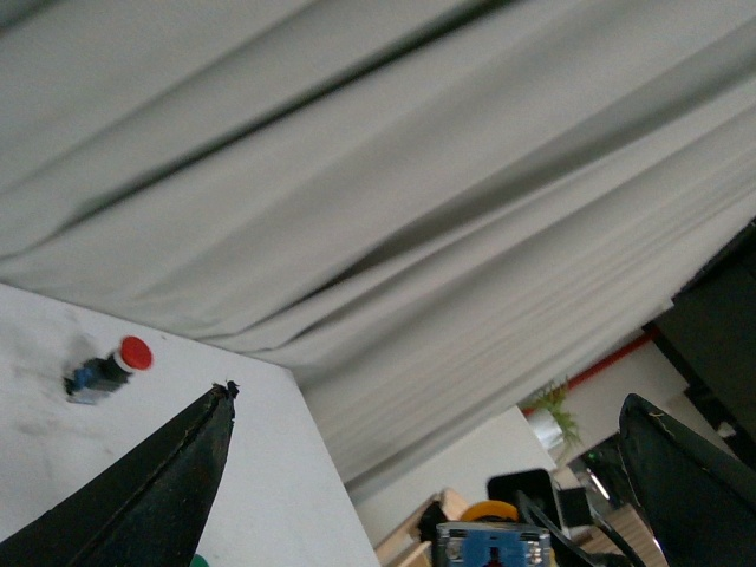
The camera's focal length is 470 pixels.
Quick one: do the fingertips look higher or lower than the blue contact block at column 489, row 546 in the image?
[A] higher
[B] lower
A
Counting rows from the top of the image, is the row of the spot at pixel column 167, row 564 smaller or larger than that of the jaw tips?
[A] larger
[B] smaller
A
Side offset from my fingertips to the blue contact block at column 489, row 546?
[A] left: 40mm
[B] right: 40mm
B
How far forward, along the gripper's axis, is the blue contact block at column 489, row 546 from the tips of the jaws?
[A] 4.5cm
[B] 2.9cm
A
